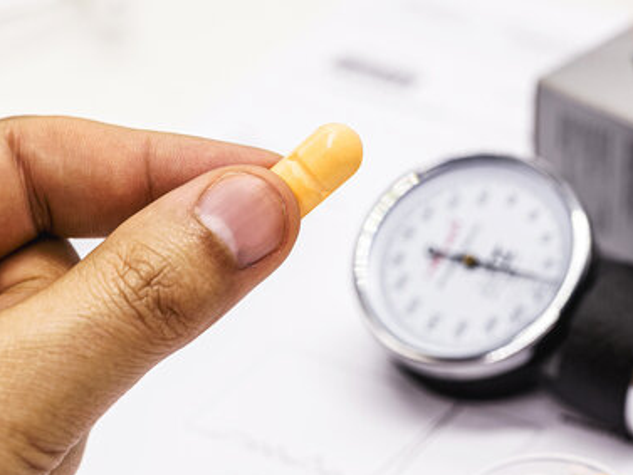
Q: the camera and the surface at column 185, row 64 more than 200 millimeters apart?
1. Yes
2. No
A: 1
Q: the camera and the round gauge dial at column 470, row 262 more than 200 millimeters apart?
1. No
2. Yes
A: 2
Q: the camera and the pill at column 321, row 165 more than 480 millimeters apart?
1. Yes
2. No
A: 2
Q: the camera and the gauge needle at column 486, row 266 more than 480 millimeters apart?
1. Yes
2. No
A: 2
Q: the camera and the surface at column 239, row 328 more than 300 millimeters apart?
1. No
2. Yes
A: 2
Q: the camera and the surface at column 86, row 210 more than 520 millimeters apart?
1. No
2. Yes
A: 1
